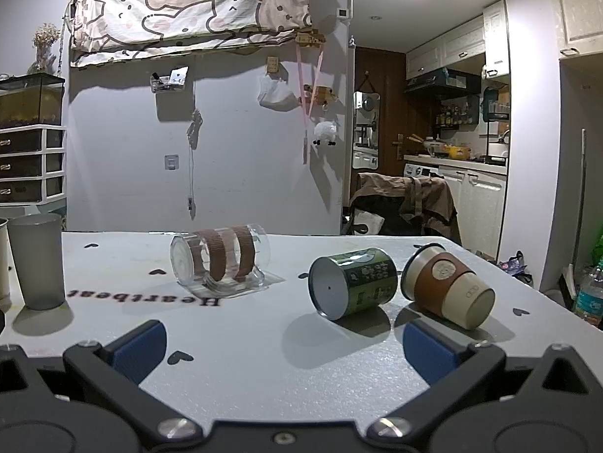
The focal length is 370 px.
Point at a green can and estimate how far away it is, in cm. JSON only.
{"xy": [349, 282], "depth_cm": 38.2}
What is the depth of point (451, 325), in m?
0.390
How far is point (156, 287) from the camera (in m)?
0.482
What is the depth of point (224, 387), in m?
0.282
